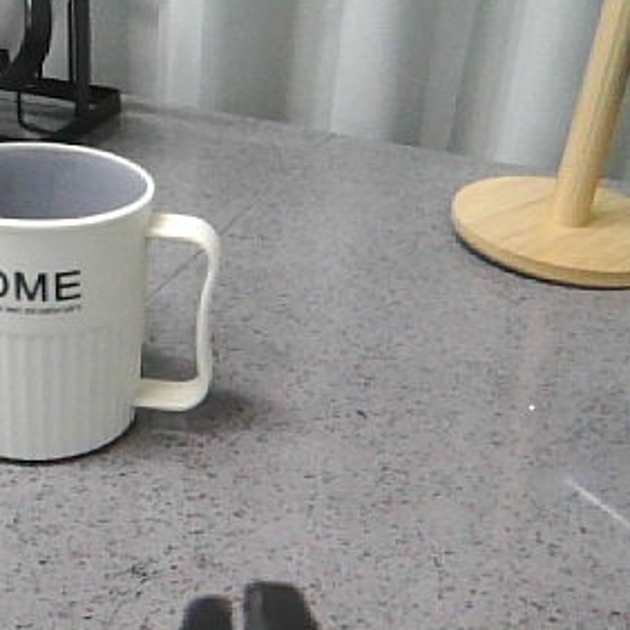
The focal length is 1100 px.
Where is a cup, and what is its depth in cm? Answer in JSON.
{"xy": [36, 231], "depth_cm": 35.1}
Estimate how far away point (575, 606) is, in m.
0.35
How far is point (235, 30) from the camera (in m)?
0.81
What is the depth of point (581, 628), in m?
0.35
